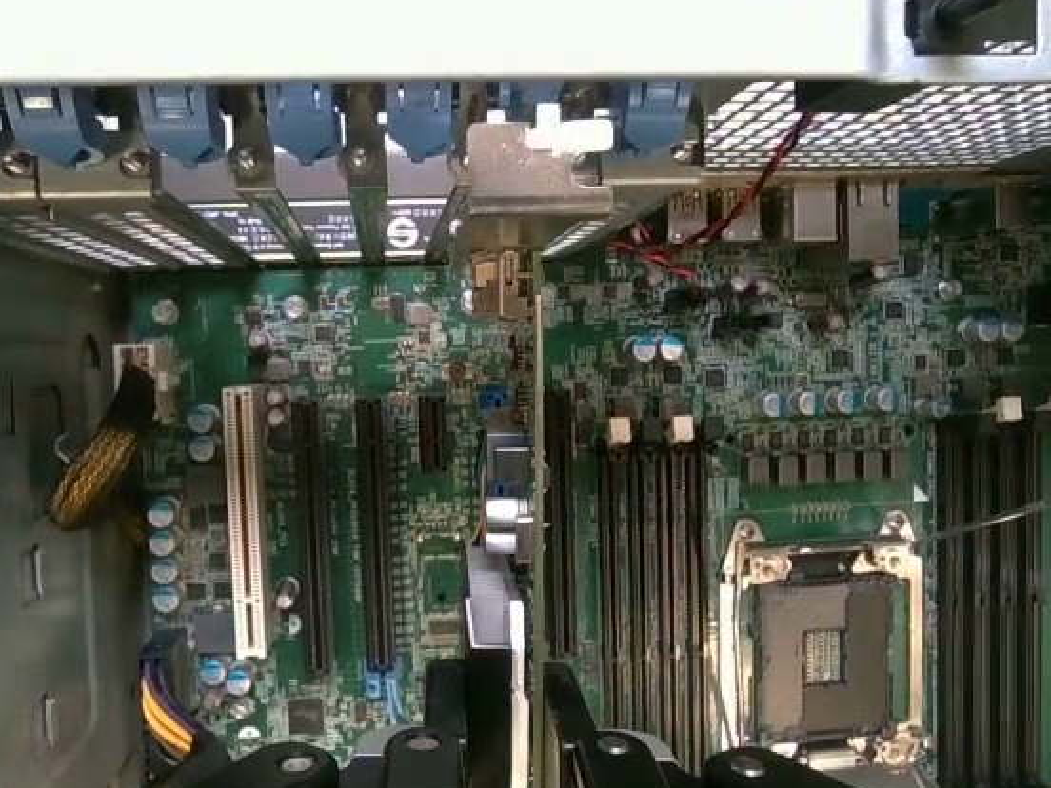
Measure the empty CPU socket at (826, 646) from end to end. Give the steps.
Actual span ~ 5.6 cm
Opposite edges: (826, 581), (826, 737)
Span in pixels = 737 - 581 = 156 px
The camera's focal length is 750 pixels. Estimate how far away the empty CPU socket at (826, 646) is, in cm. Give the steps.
Distance = focal length * actual span / span in pixels = 750 * 5.6 / 156 = 26.9 cm
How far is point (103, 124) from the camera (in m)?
0.13
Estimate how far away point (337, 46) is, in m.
0.09
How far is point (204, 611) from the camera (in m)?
0.24
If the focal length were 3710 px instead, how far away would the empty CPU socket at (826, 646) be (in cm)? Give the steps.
Distance = focal length * actual span / span in pixels = 3710 * 5.6 / 156 = 133.2 cm
